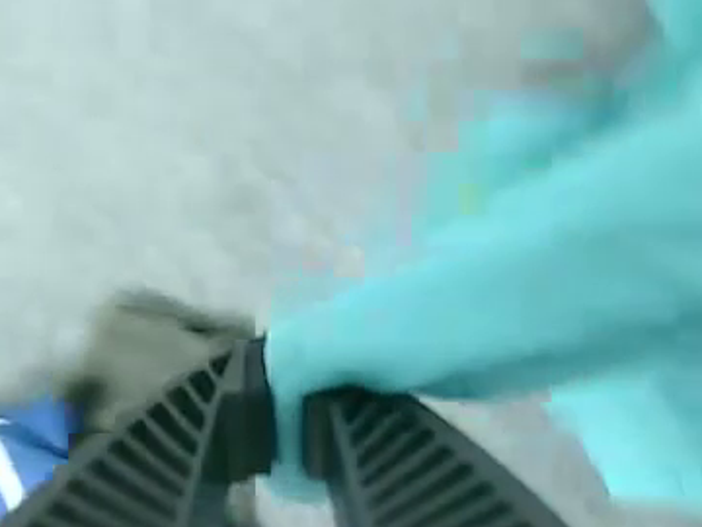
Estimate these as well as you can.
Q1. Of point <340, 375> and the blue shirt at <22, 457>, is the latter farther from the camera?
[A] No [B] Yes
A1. [B]

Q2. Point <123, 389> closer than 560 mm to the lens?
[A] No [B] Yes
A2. [B]

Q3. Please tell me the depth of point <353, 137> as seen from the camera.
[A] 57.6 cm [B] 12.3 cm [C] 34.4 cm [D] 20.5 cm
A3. [C]

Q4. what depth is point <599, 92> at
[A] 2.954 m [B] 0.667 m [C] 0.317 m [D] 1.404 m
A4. [C]

